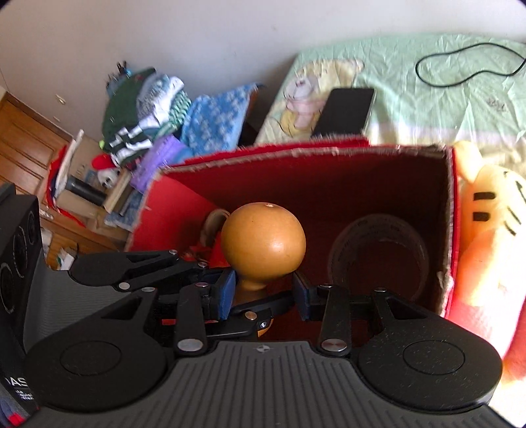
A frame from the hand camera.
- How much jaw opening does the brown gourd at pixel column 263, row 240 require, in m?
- 0.050 meters
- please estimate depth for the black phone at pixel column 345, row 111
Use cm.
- 30.9 centimeters
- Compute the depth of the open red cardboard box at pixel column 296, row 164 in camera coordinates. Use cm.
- 17.2 centimeters
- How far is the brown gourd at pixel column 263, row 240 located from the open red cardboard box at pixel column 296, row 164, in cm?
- 6.7 centimeters
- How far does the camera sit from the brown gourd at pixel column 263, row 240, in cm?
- 13.2 centimeters
